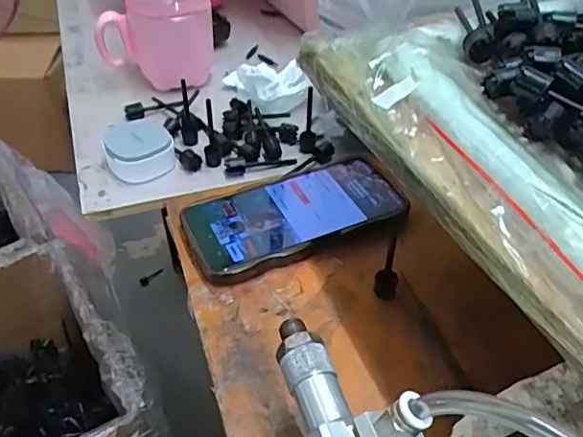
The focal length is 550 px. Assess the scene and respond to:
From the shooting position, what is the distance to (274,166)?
18.93 inches

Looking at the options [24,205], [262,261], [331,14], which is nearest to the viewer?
[262,261]

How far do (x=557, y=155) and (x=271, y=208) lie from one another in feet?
0.696

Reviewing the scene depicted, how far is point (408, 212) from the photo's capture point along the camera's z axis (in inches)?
16.71

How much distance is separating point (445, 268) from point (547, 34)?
0.549 feet

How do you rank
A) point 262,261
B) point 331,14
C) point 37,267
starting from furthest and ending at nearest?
point 37,267 > point 331,14 > point 262,261

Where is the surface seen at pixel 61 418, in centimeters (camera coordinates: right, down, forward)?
(-32.2, 28.1, 77.8)

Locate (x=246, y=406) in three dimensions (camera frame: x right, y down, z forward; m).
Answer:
(-0.026, 0.109, 0.318)

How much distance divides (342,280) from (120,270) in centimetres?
101.3

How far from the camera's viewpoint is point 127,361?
62.9 cm

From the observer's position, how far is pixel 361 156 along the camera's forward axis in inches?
18.86

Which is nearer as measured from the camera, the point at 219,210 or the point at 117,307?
the point at 219,210

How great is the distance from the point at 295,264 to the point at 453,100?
166 mm

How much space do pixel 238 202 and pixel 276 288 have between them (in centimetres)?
8.0

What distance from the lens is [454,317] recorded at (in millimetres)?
373

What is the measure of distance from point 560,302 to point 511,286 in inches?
0.78

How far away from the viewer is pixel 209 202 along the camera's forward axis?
0.423m

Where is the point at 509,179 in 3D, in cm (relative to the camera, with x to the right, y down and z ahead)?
(9.4, -1.7, 23.7)

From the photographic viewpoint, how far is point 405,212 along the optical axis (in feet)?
1.391

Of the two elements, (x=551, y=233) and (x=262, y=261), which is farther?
(x=262, y=261)

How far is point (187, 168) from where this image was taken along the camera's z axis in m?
0.472

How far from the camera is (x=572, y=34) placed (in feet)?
1.001

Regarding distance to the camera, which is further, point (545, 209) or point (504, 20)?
point (504, 20)
